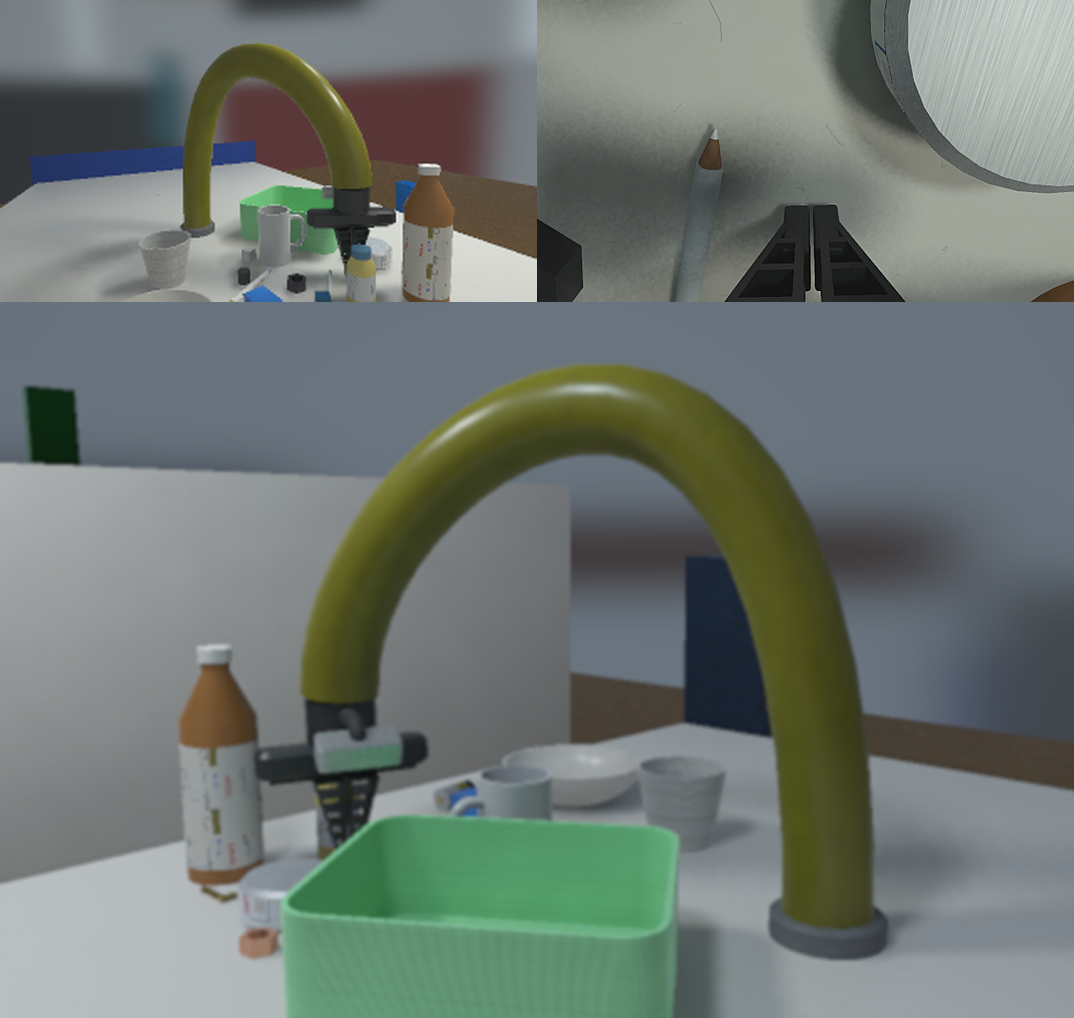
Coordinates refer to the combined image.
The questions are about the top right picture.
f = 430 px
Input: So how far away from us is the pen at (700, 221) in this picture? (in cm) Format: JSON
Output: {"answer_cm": 14}
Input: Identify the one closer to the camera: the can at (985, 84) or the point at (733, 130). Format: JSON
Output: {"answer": "can at (985, 84)"}
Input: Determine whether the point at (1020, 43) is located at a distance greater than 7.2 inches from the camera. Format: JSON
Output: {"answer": false}
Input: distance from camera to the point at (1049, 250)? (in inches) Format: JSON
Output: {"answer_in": 6}
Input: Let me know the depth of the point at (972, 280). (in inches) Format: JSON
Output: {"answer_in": 6}
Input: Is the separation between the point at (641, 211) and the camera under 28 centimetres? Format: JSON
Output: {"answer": true}
